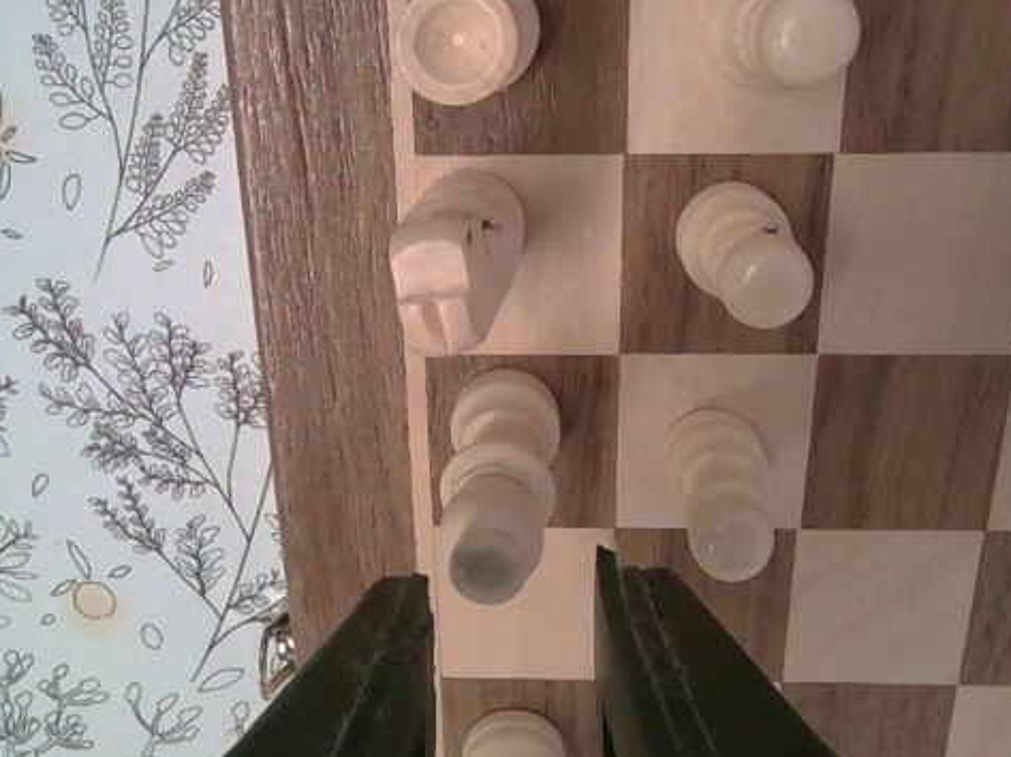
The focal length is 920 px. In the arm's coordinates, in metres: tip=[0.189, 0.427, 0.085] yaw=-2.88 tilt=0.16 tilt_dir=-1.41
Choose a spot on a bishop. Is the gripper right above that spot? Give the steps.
Bishop: pixel (492, 503)
Where the gripper would land: (532, 531)
Offset right in the image: about -0.004 m
Offset up in the image: about 0.003 m
Image right, in the arm's axes = (cos(yaw), sin(yaw)) = (cos(-2.88), sin(-2.88)) = (-0.966, -0.259)
Image up, in the arm's axes = (-sin(yaw), cos(yaw)) = (0.259, -0.966)
Move = offset right * image right + offset up * image up = -0.004 * (-0.966, -0.259) + 0.003 * (0.259, -0.966) = (0.005, -0.002) m
Goal = tip + move = (0.189, 0.427) + (0.005, -0.002) = (0.194, 0.425) m
Length of the move = sqrt(0.005^2 + (-0.002)^2) = 0.005 m
Lined up (within 0.02 m)? 0.005 < 0.02, so yes
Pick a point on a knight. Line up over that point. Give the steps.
Knight: pixel (454, 259)
Where the gripper would land: (532, 531)
Offset right in the image: about -0.008 m
Offset up in the image: about 0.035 m
Image right, in the arm's axes = (cos(yaw), sin(yaw)) = (cos(-2.88), sin(-2.88)) = (-0.966, -0.259)
Image up, in the arm's axes = (-sin(yaw), cos(yaw)) = (0.259, -0.966)
Move = offset right * image right + offset up * image up = -0.008 * (-0.966, -0.259) + 0.035 * (0.259, -0.966) = (0.017, -0.032) m
Goal = tip + move = (0.189, 0.427) + (0.017, -0.032) = (0.206, 0.395) m
Length of the move = sqrt(0.017^2 + (-0.032)^2) = 0.036 m
Lined up already (within 0.02 m)? 0.036 >= 0.02, so no
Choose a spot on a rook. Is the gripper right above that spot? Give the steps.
Rook: pixel (464, 33)
Where the gripper would land: (532, 531)
Offset right in the image: about -0.006 m
Offset up in the image: about 0.060 m
Image right, in the arm's axes = (cos(yaw), sin(yaw)) = (cos(-2.88), sin(-2.88)) = (-0.966, -0.259)
Image up, in the arm's axes = (-sin(yaw), cos(yaw)) = (0.259, -0.966)
Move = offset right * image right + offset up * image up = -0.006 * (-0.966, -0.259) + 0.060 * (0.259, -0.966) = (0.021, -0.056) m
Goal = tip + move = (0.189, 0.427) + (0.021, -0.056) = (0.210, 0.371) m
Length of the move = sqrt(0.021^2 + (-0.056)^2) = 0.060 m
Lined up (within 0.02 m)? 0.060 >= 0.02, so no
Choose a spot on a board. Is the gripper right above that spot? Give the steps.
Board: pixel (310, 161)
Where the gripper would land: (532, 531)
Offset right in the image: about -0.031 m
Offset up in the image: about 0.042 m
Image right, in the arm's axes = (cos(yaw), sin(yaw)) = (cos(-2.88), sin(-2.88)) = (-0.966, -0.259)
Image up, in the arm's axes = (-sin(yaw), cos(yaw)) = (0.259, -0.966)
Move = offset right * image right + offset up * image up = -0.031 * (-0.966, -0.259) + 0.042 * (0.259, -0.966) = (0.041, -0.033) m
Goal = tip + move = (0.189, 0.427) + (0.041, -0.033) = (0.230, 0.394) m
Length of the move = sqrt(0.041^2 + (-0.033)^2) = 0.053 m
Lined up (within 0.02 m)? 0.053 >= 0.02, so no
